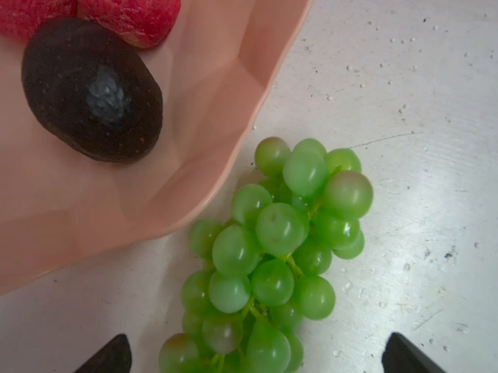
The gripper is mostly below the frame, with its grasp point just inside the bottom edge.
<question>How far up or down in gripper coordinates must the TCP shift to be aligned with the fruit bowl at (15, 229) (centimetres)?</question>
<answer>Up by 2.0 centimetres</answer>
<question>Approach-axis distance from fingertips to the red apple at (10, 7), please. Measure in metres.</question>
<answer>0.111 metres</answer>
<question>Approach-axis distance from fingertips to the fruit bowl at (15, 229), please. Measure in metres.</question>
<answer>0.049 metres</answer>
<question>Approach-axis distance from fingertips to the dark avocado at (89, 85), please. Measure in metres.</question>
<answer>0.065 metres</answer>
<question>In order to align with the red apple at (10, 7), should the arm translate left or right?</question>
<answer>Left</answer>
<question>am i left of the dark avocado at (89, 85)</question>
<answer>No</answer>
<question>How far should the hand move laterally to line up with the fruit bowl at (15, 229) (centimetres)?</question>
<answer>Left by 11.9 centimetres</answer>
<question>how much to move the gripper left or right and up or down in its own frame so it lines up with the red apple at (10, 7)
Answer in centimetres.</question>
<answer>Left by 13.2 centimetres and up by 11.6 centimetres</answer>
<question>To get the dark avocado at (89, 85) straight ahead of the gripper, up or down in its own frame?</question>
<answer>Up</answer>
